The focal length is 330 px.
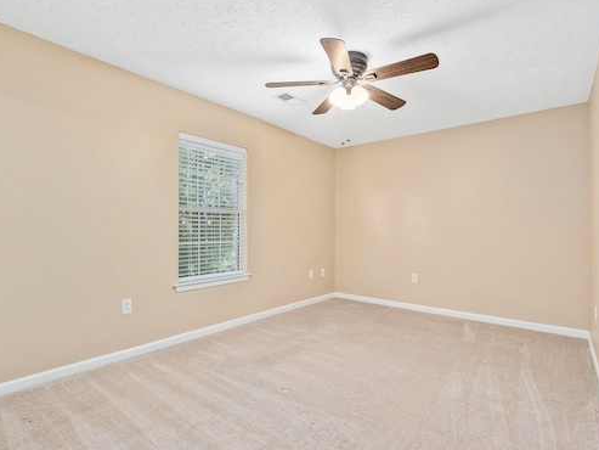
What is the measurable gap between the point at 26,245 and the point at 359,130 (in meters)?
3.78

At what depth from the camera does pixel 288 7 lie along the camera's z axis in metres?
2.02

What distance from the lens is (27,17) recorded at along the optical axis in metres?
2.10

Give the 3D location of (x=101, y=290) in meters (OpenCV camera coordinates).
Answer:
(-1.63, 0.53, 2.63)

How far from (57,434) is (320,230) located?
3922mm

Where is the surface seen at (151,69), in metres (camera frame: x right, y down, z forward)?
(-1.27, -1.31, 2.80)

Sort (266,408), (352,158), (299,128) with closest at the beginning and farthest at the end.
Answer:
(266,408), (299,128), (352,158)

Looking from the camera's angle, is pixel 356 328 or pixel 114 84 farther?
pixel 356 328

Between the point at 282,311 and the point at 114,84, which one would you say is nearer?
the point at 114,84

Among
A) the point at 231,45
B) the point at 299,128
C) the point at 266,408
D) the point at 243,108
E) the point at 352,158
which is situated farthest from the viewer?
the point at 352,158

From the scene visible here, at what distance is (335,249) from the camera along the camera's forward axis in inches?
214

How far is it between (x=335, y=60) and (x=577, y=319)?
12.0 feet

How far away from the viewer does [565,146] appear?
3666 mm

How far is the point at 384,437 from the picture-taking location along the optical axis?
1796 millimetres

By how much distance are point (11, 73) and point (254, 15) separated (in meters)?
1.70

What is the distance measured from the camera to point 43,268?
229 centimetres

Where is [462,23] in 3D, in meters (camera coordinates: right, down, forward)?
(1.04, -1.29, 2.21)

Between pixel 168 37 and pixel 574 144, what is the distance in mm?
4037

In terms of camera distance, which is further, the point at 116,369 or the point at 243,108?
the point at 243,108

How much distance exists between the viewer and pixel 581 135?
360cm

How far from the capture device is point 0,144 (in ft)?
7.00

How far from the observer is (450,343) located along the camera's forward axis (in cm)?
330

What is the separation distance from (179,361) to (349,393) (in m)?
1.42
